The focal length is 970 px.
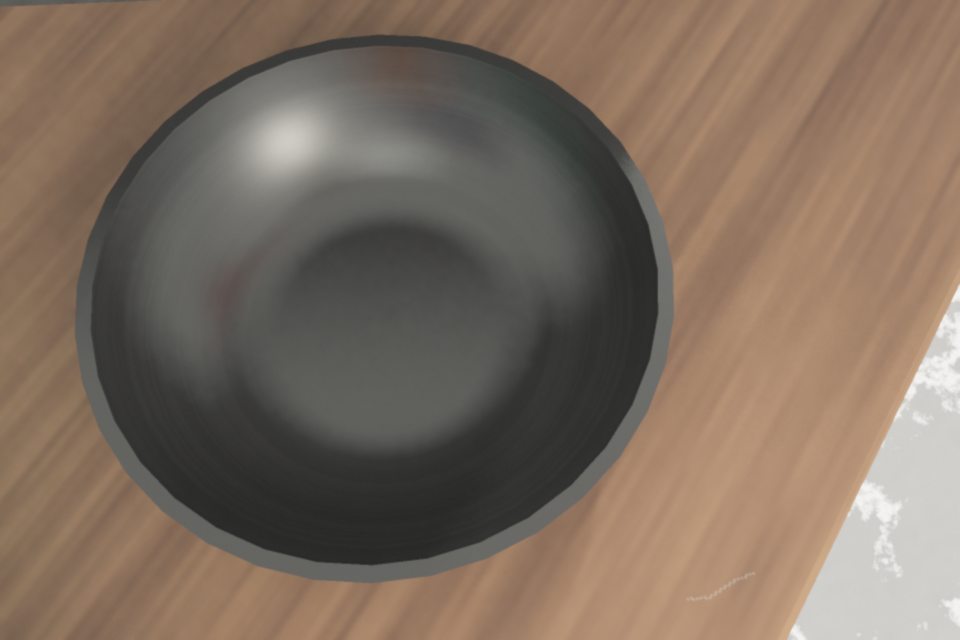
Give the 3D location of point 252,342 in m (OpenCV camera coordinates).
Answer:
(-0.049, 0.005, 0.210)

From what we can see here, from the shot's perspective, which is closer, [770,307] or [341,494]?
[341,494]

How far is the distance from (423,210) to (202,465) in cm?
7.5

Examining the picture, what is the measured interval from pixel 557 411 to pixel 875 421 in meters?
0.069

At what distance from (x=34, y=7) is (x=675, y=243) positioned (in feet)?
0.569

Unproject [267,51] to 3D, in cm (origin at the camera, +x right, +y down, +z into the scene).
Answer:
(-5.3, -6.7, 24.4)

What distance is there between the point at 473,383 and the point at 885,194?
0.108 metres

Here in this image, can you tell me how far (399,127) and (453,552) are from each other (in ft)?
0.325

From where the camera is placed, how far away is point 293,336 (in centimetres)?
21.0

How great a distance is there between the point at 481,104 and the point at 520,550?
3.77 inches

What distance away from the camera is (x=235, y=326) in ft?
0.690

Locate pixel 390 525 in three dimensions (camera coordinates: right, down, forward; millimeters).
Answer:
(-17, 39, 184)

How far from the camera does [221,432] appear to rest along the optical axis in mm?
196

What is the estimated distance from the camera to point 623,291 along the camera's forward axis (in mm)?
197

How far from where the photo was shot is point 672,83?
9.43 inches

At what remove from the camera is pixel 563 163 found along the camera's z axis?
0.685ft

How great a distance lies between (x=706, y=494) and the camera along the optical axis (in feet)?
0.659

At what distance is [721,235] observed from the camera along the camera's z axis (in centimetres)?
22.3

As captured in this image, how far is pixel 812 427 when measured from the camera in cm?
20.6
